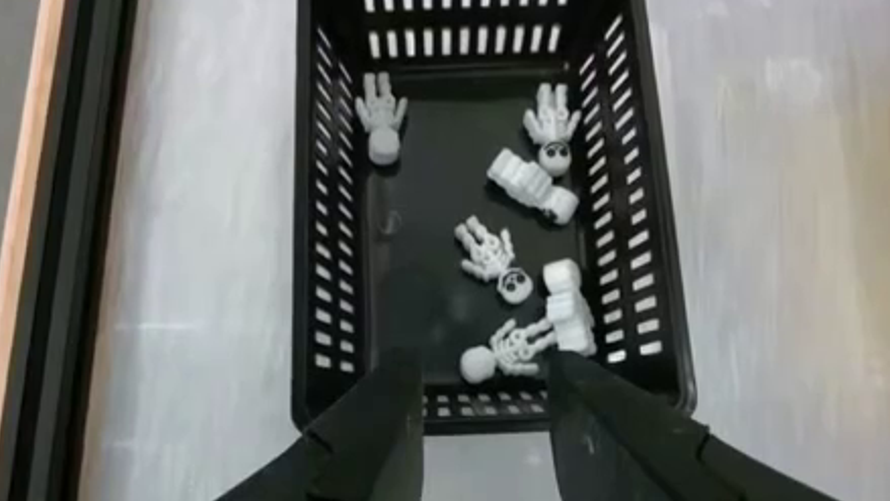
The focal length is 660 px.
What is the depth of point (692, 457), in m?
0.069
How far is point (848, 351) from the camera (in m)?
0.237
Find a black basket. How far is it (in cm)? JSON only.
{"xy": [483, 23], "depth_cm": 24.4}
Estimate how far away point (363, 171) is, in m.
0.252
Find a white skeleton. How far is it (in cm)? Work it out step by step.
Position in the image: (378, 108)
Endpoints: (381, 74), (381, 165)
Apparent span = 165 - 74 = 91 px
Actual span ≈ 3.6 cm
Distance from the camera = focal length * actual span / apparent span = 660 * 3.6 / 91 = 26.1 cm
